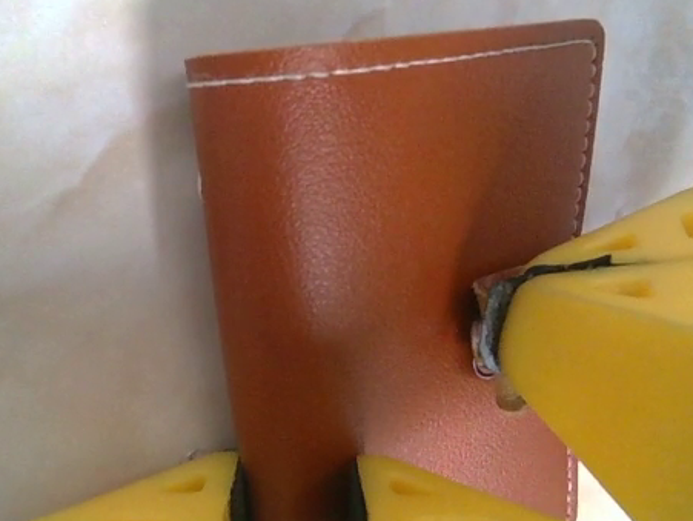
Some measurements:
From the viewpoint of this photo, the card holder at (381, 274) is 3.3 inches away.
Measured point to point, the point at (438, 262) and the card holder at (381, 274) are 0.4 inches apart.
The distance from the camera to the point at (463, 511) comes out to 2.9 inches.
